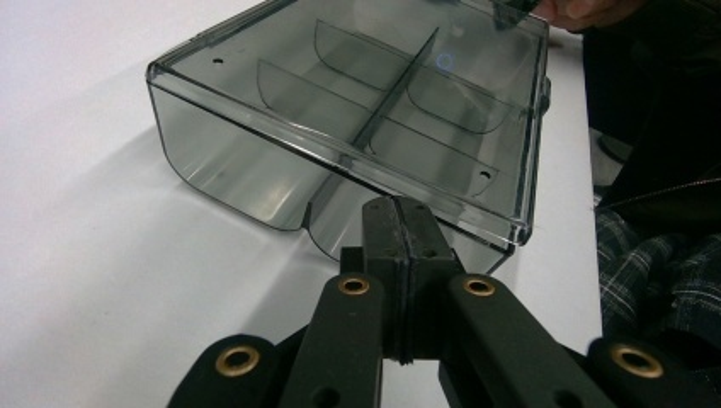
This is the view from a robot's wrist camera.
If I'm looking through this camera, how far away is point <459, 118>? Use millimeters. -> 224 mm
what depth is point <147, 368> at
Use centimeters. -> 10.8 cm
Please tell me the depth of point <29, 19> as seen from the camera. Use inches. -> 7.6 in
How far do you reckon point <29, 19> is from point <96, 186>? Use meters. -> 0.126 m
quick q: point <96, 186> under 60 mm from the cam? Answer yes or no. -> no
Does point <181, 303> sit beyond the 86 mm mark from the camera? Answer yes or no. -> yes
